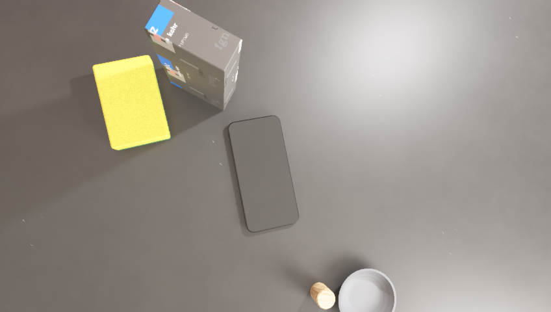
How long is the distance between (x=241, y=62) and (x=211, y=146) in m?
0.129

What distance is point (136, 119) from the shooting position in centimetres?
47.3

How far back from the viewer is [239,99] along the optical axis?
522 mm

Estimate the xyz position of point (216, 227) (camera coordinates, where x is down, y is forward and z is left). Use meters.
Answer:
(0.099, 0.503, 0.082)

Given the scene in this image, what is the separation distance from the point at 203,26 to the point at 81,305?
38.7 centimetres

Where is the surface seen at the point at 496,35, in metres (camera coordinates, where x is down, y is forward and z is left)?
(-0.196, 0.592, -0.360)

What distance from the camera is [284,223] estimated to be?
1.670 feet

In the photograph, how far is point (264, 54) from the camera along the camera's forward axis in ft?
1.747

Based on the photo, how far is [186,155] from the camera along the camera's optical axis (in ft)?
1.657

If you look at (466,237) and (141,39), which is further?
(466,237)

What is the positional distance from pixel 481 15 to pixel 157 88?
0.521 metres

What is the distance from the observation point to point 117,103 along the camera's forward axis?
0.471 m

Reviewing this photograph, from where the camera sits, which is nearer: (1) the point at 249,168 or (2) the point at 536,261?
(1) the point at 249,168

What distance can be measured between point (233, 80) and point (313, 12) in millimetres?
194

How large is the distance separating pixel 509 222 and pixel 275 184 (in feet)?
1.233

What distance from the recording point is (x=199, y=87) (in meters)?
0.452

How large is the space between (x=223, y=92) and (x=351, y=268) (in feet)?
1.020

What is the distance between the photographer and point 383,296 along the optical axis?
524mm

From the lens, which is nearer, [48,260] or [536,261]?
[48,260]

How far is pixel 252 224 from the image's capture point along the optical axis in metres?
0.503

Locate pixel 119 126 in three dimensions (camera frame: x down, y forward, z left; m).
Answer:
(-0.038, 0.469, 0.201)
